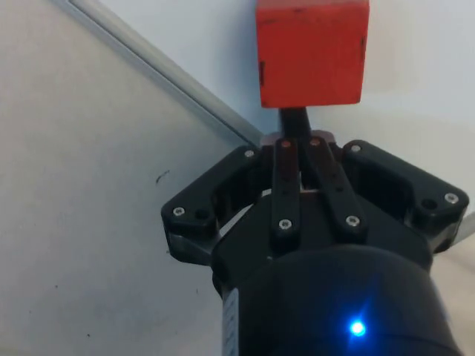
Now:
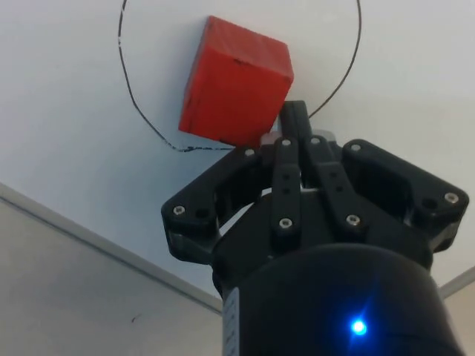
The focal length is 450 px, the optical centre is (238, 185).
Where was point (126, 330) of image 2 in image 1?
[147, 196]
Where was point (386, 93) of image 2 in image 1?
out of view
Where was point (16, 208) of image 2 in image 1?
out of view
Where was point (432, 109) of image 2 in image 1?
out of view
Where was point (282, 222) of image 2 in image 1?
moved
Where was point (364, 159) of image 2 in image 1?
moved
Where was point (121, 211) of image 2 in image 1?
out of view
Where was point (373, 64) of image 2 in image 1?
out of view
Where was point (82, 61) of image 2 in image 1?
out of view
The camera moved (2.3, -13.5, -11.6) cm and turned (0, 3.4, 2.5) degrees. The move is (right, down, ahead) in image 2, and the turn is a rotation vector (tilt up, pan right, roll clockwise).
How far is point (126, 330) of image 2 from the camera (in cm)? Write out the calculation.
Same point in image 1: (147, 196)
Lens distortion: small
With the camera's turn undone = (147, 196) rotated by (0, -3.4, -2.5) degrees = (119, 201)
Shift in y = 201 - 330 = -129 px
Pixels from centre = 201 - 185 = 16 px
Depth = (focal length × move down - pixels from centre × move ahead) / shift = (450 × (-13.5) - 16 × (-11.6)) / (-129) = (-6075 - (-185.6)) / (-129) = -5889.4 / (-129) = 45.7 cm
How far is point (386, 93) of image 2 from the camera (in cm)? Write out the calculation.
Same point in image 1: out of view, so can't triangulate
Depth by eye ≈ 29.7 cm
